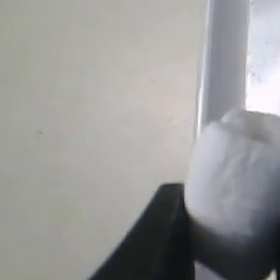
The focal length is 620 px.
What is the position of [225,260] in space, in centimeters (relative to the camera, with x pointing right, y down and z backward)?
(1.4, 1.9, -10.3)

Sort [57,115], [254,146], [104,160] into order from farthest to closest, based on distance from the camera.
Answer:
1. [57,115]
2. [104,160]
3. [254,146]

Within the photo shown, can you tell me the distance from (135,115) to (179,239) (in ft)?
0.72

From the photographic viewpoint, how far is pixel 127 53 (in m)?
0.33

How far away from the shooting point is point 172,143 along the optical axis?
0.30 meters

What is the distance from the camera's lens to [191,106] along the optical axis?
290 millimetres

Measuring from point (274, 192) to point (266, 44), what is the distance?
17.2 cm

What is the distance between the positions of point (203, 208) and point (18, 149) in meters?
0.29

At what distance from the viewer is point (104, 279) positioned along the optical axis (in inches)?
3.46

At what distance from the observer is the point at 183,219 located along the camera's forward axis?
0.10 metres

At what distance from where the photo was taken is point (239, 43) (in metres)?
0.27

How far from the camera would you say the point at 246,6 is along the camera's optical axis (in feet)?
0.89

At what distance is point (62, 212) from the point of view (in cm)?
34.7

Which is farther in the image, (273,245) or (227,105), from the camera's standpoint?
(227,105)

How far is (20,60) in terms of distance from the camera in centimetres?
39.7

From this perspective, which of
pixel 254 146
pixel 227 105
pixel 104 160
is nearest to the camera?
pixel 254 146

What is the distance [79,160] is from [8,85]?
9.0 centimetres

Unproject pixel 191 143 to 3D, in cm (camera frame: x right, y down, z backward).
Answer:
(2.3, 0.2, -28.8)

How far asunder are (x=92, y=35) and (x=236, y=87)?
0.368 feet

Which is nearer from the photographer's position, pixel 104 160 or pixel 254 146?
pixel 254 146

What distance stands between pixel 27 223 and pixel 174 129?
11.7 cm

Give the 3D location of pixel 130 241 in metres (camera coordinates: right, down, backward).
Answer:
(-0.001, 0.015, -0.098)

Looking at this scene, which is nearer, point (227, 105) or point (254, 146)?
point (254, 146)
